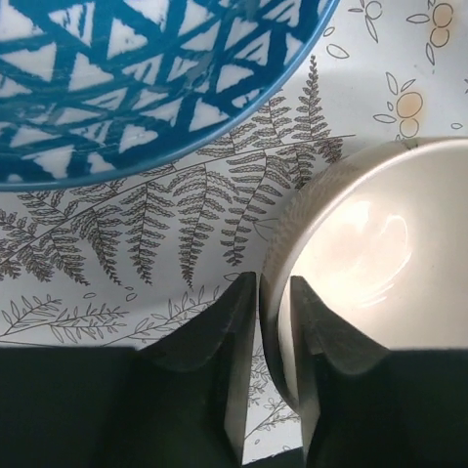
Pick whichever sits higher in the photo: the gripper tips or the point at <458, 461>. In the photo, the gripper tips appear higher than the point at <458, 461>.
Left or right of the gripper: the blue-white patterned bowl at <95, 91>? It's left for the blue-white patterned bowl at <95, 91>.
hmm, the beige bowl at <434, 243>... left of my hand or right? Right, I think.
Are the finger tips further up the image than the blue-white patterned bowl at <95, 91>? No.
